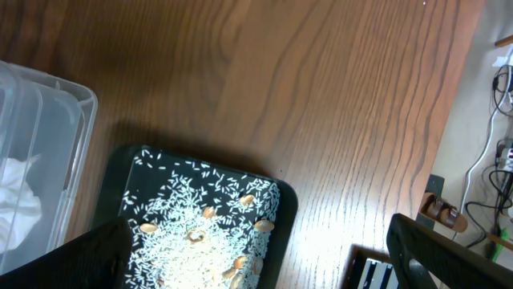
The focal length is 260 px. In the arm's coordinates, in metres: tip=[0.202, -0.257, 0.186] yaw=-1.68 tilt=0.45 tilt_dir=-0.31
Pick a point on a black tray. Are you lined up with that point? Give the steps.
Black tray: at (107, 212)
Where the gripper would land: (238, 176)
Offset right in the image ≈ -0.139 m
Offset up in the image ≈ -0.037 m
Image right, in the arm's axes = (cos(yaw), sin(yaw)) = (cos(-1.68), sin(-1.68)) = (-0.109, -0.994)
Image up, in the arm's axes = (-sin(yaw), cos(yaw)) = (0.994, -0.109)
Move = offset right × image right + offset up × image up = -0.139 × (-0.109, -0.994) + (-0.037) × (0.994, -0.109) = (-0.022, 0.142) m
Target = tip + move = (0.202, -0.257) + (-0.022, 0.142) = (0.180, -0.115) m
Length of the move = √((-0.022)² + 0.142²) = 0.144 m
Lined up (within 0.02 m)? 0.144 ≥ 0.02, so no
